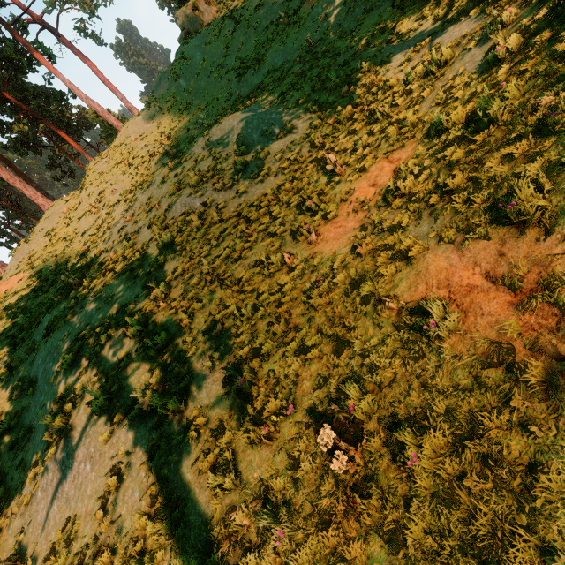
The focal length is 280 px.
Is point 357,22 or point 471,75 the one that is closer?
point 471,75

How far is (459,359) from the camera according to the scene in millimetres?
3215

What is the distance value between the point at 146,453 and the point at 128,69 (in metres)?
103

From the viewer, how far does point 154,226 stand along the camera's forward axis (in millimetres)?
11750

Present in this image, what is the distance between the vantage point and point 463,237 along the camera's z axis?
4152 millimetres

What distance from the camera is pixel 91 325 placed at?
30.6ft

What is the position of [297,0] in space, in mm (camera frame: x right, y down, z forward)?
(975, -17800, 17828)

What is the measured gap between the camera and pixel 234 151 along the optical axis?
1223 centimetres

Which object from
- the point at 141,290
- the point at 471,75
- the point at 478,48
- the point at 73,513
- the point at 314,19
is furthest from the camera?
the point at 314,19

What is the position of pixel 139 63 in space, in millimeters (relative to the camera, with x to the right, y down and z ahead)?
(-39133, -59844, 77062)

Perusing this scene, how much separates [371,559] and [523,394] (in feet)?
7.28

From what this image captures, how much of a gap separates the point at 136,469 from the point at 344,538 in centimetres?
437

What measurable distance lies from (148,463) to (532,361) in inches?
243

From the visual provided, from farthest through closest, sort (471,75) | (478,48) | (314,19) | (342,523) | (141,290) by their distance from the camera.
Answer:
(314,19), (141,290), (478,48), (471,75), (342,523)

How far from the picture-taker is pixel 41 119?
1372 inches

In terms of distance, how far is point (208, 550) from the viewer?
3.92 meters

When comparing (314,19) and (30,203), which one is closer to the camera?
(314,19)

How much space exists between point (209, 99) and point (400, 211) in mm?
20851

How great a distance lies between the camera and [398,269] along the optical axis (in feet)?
15.5

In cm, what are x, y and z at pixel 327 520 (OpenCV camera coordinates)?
(53, 277, 329)

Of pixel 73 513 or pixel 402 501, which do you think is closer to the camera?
pixel 402 501

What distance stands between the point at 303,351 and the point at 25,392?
11.1 m

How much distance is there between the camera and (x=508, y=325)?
9.62ft
